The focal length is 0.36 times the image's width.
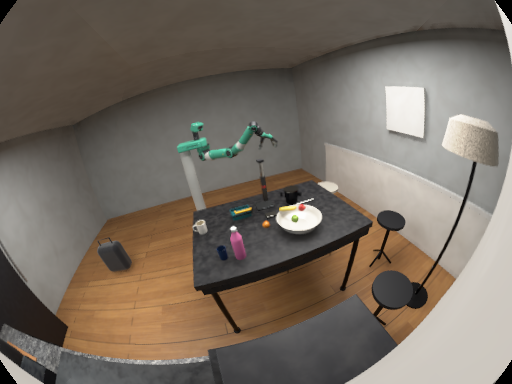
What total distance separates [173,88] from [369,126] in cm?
395.8

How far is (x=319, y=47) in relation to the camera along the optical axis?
2.230 m

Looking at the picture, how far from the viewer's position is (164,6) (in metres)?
0.715

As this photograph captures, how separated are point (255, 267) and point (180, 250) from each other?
2.069 meters

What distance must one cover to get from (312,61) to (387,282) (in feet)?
12.896

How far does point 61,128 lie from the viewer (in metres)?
2.315

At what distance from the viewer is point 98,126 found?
10.150 feet

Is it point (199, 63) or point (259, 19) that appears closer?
point (259, 19)

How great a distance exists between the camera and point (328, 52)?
248.6cm

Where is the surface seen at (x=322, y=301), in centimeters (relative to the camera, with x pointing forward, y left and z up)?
(160.8, -69.4, -114.4)

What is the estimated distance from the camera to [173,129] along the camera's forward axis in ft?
12.343

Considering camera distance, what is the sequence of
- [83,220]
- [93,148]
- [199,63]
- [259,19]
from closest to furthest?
[259,19] → [199,63] → [83,220] → [93,148]

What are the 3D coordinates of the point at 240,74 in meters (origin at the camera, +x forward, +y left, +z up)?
(3.676, 0.360, 2.726)

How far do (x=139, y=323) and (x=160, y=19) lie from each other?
305.6cm

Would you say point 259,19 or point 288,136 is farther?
point 288,136

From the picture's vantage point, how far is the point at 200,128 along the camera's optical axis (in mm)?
1776

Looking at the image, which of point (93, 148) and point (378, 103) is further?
point (93, 148)

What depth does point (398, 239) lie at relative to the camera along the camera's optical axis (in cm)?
206.5

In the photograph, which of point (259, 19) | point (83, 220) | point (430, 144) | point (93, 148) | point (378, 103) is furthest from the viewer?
point (93, 148)

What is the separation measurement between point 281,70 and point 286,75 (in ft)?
0.598

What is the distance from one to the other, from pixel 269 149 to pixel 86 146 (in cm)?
482.3

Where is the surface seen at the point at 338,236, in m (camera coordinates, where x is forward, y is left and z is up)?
(1.169, -0.573, -0.309)

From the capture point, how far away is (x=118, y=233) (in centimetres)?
330.1
